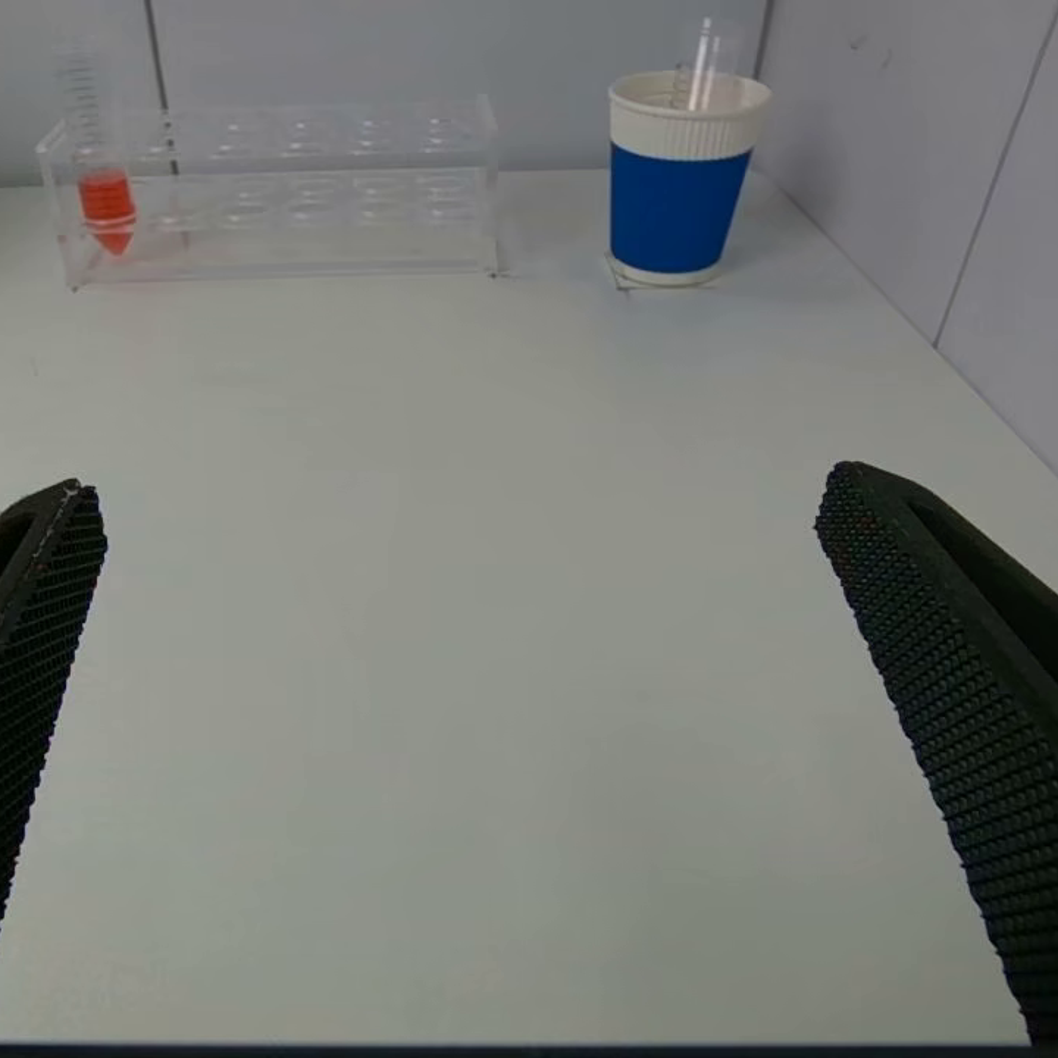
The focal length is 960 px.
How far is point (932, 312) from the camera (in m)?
0.446
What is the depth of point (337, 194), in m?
0.587
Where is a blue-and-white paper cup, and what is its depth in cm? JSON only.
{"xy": [678, 149], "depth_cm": 45.0}
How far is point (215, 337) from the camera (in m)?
0.471
